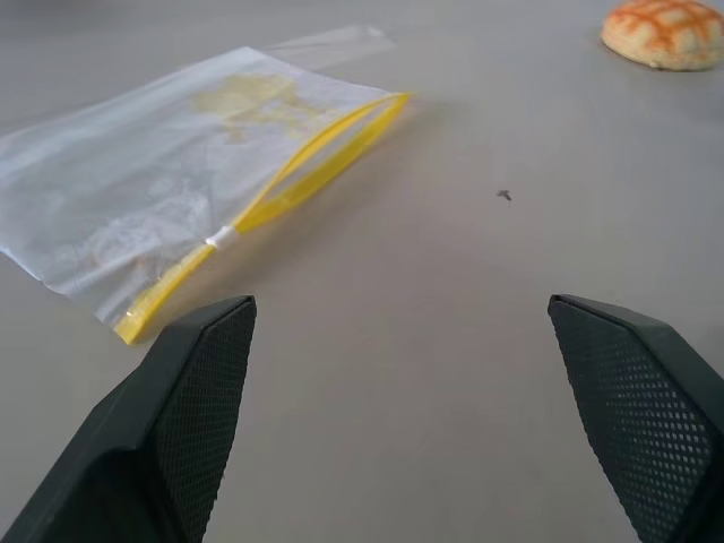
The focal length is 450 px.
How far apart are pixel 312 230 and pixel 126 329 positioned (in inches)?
3.20

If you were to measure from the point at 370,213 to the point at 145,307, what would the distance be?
100 mm

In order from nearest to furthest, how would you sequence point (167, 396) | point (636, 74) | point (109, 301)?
point (167, 396) → point (109, 301) → point (636, 74)

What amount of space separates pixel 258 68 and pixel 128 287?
183 millimetres

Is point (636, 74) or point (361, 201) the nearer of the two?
point (361, 201)

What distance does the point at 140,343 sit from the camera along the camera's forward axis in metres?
0.152

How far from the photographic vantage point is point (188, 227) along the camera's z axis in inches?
7.43

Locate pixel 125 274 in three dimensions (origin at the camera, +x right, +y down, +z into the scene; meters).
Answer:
(-0.090, -0.001, 0.168)

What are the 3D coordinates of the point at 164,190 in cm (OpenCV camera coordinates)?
(-9.0, -3.9, 20.2)

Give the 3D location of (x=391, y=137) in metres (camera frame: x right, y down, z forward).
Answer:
(0.016, -0.076, 0.244)

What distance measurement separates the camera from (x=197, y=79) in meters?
0.269

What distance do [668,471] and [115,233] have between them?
0.193m

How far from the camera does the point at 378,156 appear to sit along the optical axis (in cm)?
23.1

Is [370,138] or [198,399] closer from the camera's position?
[198,399]

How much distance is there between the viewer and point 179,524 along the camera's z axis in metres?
0.063

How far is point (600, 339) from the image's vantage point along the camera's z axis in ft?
0.273

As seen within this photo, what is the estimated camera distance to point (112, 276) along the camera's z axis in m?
0.167

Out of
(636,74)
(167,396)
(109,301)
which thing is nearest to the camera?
(167,396)

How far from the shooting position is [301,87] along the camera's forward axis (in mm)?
270

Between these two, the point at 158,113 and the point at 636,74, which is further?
the point at 636,74

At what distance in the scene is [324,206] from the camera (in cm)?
20.3

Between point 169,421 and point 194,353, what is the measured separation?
1.1cm

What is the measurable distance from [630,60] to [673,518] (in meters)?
0.394
